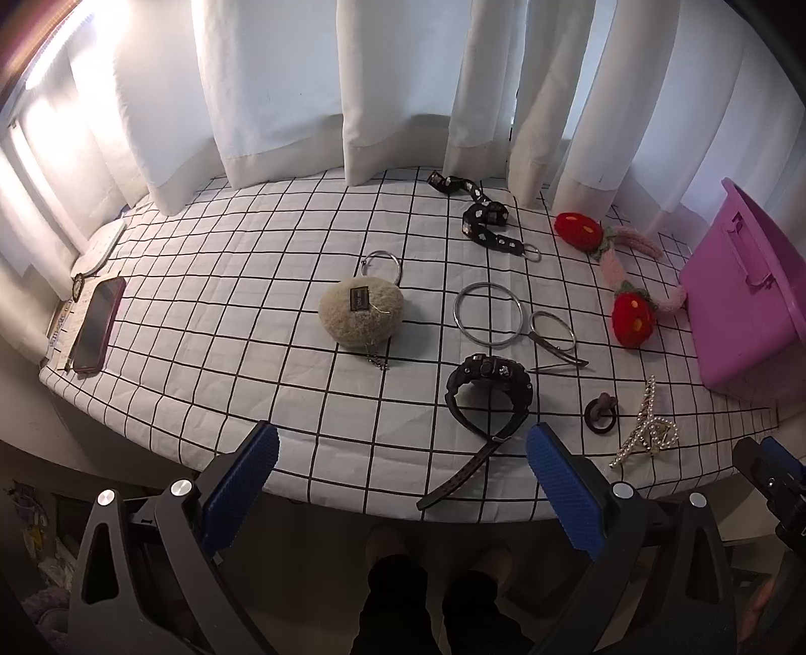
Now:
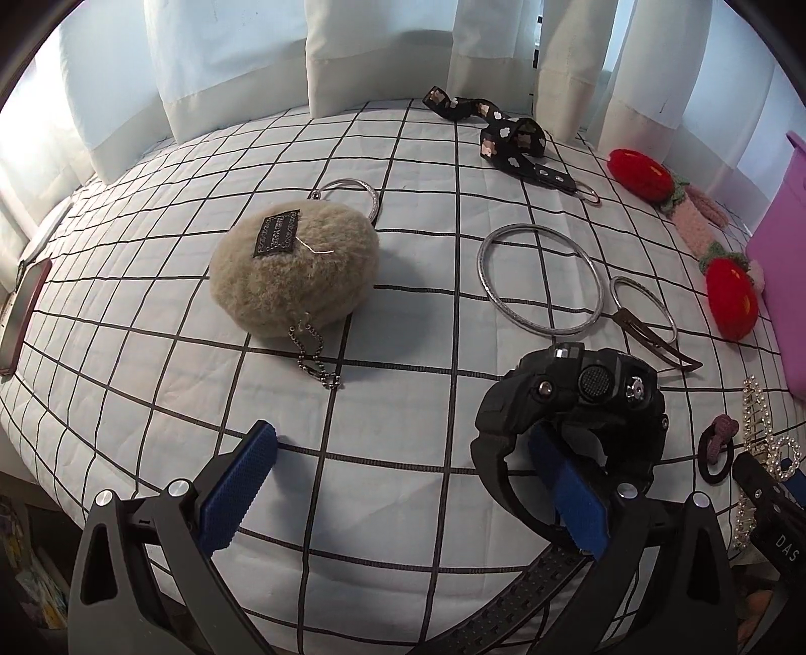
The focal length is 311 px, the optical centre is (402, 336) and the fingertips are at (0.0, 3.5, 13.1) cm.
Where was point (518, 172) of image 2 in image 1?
[485, 242]
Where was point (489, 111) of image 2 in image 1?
[472, 188]
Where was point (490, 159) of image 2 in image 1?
[468, 235]
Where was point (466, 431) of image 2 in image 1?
[443, 389]
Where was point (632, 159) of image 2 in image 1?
[571, 222]
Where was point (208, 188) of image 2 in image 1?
[282, 243]
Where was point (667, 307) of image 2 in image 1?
[572, 327]
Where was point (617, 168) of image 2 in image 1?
[560, 228]
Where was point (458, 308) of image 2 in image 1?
[442, 332]
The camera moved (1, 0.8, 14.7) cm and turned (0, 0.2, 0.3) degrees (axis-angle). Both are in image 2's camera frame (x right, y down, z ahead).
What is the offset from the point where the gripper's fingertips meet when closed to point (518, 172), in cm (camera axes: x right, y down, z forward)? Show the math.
Same point in image 1: (485, 242)
Lens distortion: too large to triangulate
Estimated depth ≈ 18.1 cm
Right of the camera ≈ 7.9 cm
Down from the camera ≈ -11.3 cm
From the fingertips = (right, down, depth) − fingertips = (7.9, -11.3, 18.1) − (0.0, 3.5, 13.1) = (7.9, -14.8, 5.0) cm
If I closed now, would that point be between the fingertips? no
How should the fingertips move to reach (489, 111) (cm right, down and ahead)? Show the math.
Same point in image 1: (472, 188)
Lens distortion: too large to triangulate
Estimated depth ≈ 21.4 cm
Right of the camera ≈ 7.7 cm
Down from the camera ≈ -19.9 cm
From the fingertips = (right, down, depth) − fingertips = (7.7, -19.9, 21.4) − (0.0, 3.5, 13.1) = (7.7, -23.4, 8.3) cm
If I closed now, would that point be between the fingertips? no
